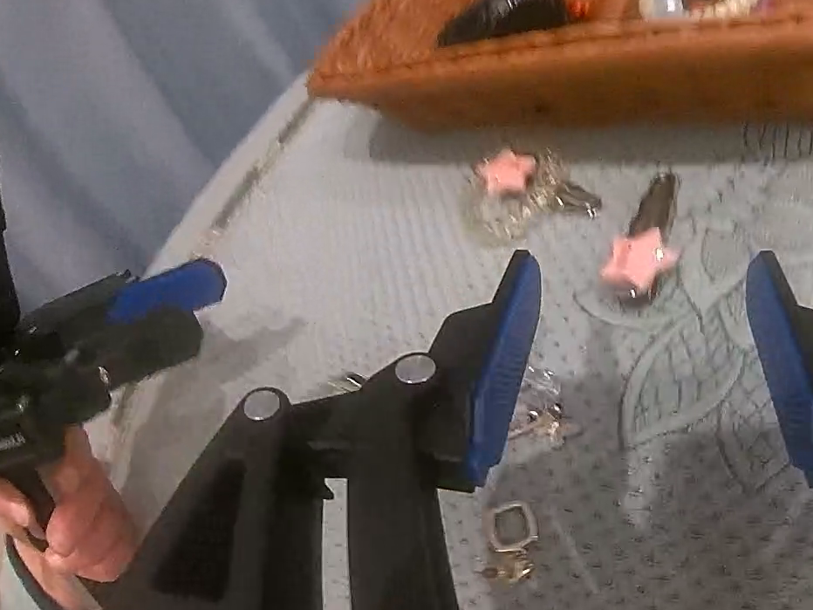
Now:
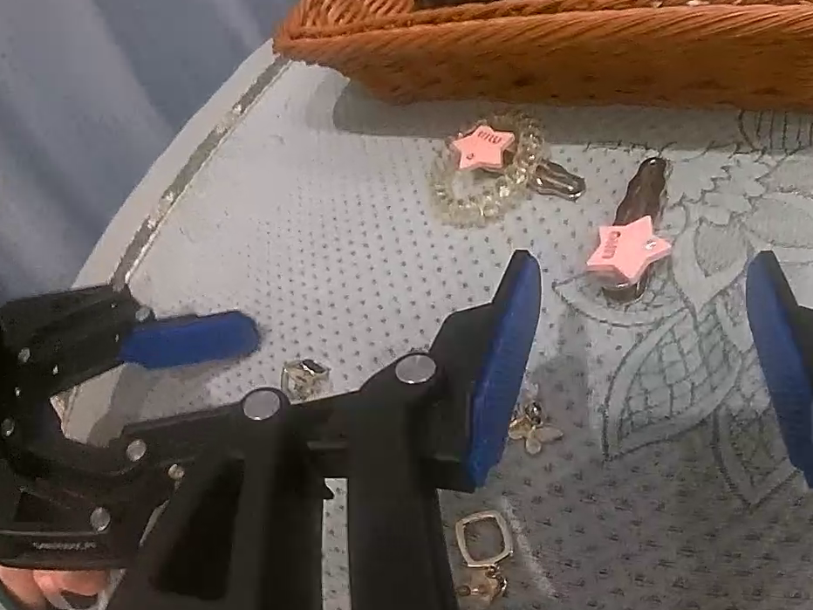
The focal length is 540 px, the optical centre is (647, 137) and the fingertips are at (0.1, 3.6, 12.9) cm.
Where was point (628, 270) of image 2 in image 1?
[638, 278]
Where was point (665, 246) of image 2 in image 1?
[673, 255]
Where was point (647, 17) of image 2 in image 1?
[646, 46]
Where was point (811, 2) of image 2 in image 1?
[795, 21]
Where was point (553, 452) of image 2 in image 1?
[573, 445]
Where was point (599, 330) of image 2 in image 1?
[615, 334]
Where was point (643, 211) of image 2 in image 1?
[653, 223]
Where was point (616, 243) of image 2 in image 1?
[628, 254]
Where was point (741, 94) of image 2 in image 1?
[744, 109]
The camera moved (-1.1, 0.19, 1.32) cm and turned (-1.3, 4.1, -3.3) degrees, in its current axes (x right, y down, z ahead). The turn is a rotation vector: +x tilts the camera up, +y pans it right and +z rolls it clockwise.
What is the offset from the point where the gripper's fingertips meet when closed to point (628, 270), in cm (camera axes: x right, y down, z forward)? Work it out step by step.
Match in image 1: (638, 278)
Lens distortion: small
With the camera's turn undone = (638, 278) rotated by (1.3, -4.1, 3.3) degrees = (592, 264)
Parallax in x = 592 − 628 = -36 px
Pixels from centre = 592 − 647 = -55 px
Depth = (focal length × move right − pixels from centre × move ahead) / parallax = (540 × (-1.1) − (-55) × 1.32) / (-36) = (-594 − (-72.6)) / (-36) = -521.4 / (-36) = 14.5 cm
Right of the camera = (x − centre x) × depth / focal length = (628 − 647) × 14.5 / 540 = -0.5 cm
Down from the camera = (y − centre y) × depth / focal length = (270 − 137) × 14.5 / 540 = 3.6 cm
Offset = (right, down, depth) − fingertips = (-0.5, 3.6, 14.5) − (0.1, 3.6, 12.9) = (-0.6, 0.0, 1.6) cm
Is that point where the fingertips would close? no
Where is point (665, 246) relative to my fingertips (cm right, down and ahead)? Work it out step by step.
Match in image 1: (673, 255)
Lens distortion: small
With the camera's turn undone = (673, 255) rotated by (1.3, -4.1, 3.3) degrees = (628, 242)
Parallax in x = 628 − 665 = -37 px
Pixels from centre = 628 − 647 = -19 px
Depth = (focal length × move right − pixels from centre × move ahead) / parallax = (540 × (-1.1) − (-19) × 1.32) / (-37) = (-594 − (-25.08)) / (-37) = -568.92 / (-37) = 15.4 cm
Right of the camera = (x − centre x) × depth / focal length = (665 − 647) × 15.4 / 540 = 0.5 cm
Down from the camera = (y − centre y) × depth / focal length = (246 − 137) × 15.4 / 540 = 3.1 cm
Offset = (right, down, depth) − fingertips = (0.5, 3.1, 15.4) − (0.1, 3.6, 12.9) = (0.4, -0.5, 2.5) cm
Is that point where the fingertips would close? no
